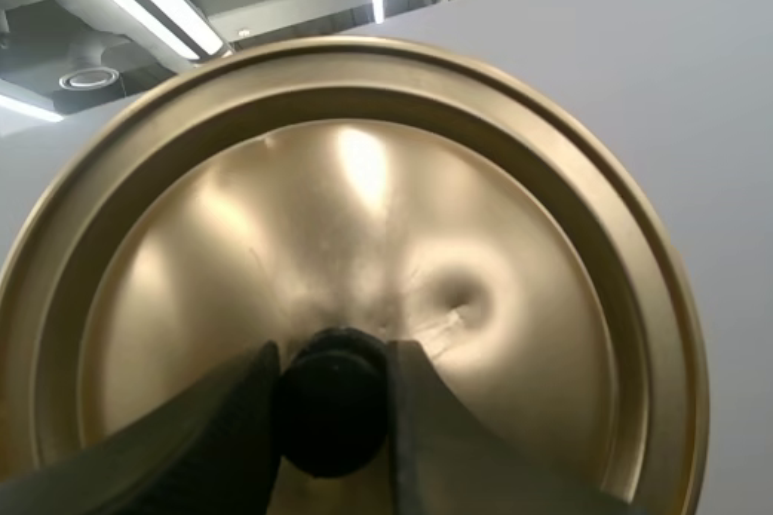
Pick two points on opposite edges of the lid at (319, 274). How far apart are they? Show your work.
Real span ≈ 16.1 cm
Opposite edges: (16, 242), (694, 315)
Span in pixels = √((694 − 16)² + (315 − 242)²) = 682 px
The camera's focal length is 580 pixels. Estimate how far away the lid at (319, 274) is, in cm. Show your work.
Depth = focal length × real span ÷ span in pixels = 580 × 16.1 ÷ 682 = 13.7 cm
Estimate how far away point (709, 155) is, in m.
0.405
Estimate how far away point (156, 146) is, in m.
0.141
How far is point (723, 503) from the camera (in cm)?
41.0
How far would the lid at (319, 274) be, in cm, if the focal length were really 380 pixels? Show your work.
Depth = focal length × real span ÷ span in pixels = 380 × 16.1 ÷ 682 = 9.0 cm
